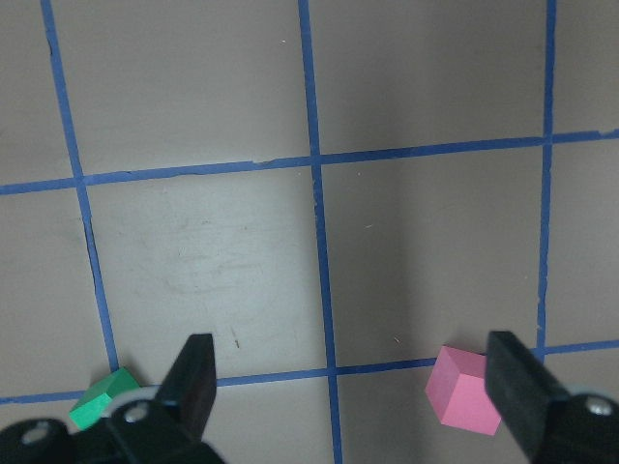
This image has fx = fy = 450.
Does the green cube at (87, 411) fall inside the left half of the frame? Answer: yes
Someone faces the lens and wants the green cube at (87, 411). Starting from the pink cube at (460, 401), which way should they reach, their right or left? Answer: right
